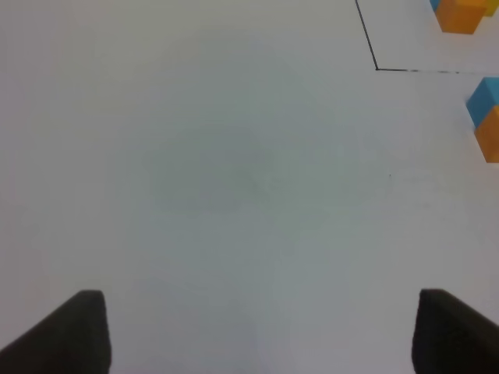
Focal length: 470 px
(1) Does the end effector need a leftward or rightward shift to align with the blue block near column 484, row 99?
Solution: right
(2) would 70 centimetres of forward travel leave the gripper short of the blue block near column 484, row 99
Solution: No.
